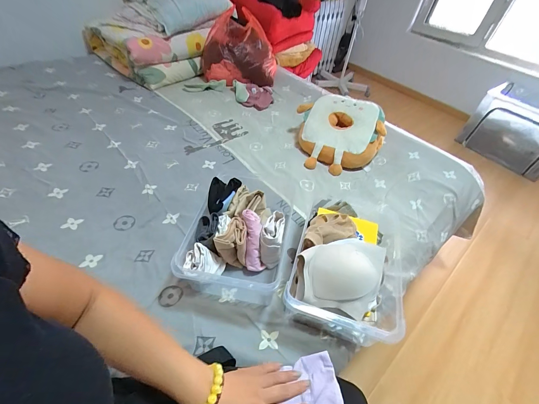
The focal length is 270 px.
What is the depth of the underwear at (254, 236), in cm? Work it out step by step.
Endpoints: (251, 210), (256, 271)
True size ≈ 15.2 cm
Apparent size = √((256 − 251)² + (271 − 210)²) = 61 px
Depth = focal length × true size / apparent size = 270 × 15.2 / 61 = 67.3 cm
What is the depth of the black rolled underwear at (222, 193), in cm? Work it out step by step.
Endpoints: (233, 177), (211, 214)
True size ≈ 10.9 cm
Apparent size = √((233 − 211)² + (214 − 177)²) = 43 px
Depth = focal length × true size / apparent size = 270 × 10.9 / 43 = 68.4 cm
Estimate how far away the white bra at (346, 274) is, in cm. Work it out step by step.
Endpoints: (299, 255), (385, 255)
True size ≈ 18.6 cm
Apparent size = 385 − 299 = 86 px
Depth = focal length × true size / apparent size = 270 × 18.6 / 86 = 58.4 cm
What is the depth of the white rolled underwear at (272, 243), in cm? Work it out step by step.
Endpoints: (275, 210), (267, 268)
True size ≈ 14.7 cm
Apparent size = √((275 − 267)² + (268 − 210)²) = 59 px
Depth = focal length × true size / apparent size = 270 × 14.7 / 59 = 67.3 cm
